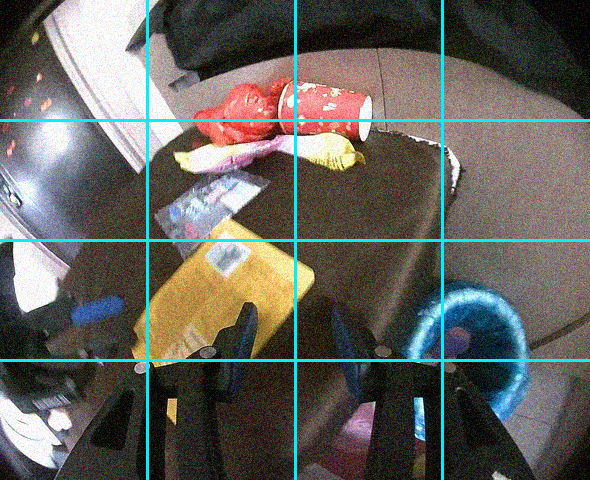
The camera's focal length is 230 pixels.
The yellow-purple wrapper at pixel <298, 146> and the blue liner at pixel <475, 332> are 453mm apart.
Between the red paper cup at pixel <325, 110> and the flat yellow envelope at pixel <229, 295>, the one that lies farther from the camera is the red paper cup.
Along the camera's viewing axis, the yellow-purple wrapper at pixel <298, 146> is 209mm out.
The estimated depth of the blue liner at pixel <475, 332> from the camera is 318mm.
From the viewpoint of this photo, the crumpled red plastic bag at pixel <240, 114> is 216mm away.
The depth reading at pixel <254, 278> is 144mm.
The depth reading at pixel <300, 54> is 184mm.
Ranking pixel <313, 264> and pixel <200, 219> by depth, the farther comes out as pixel <200, 219>.
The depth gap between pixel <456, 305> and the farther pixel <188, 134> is 114mm.
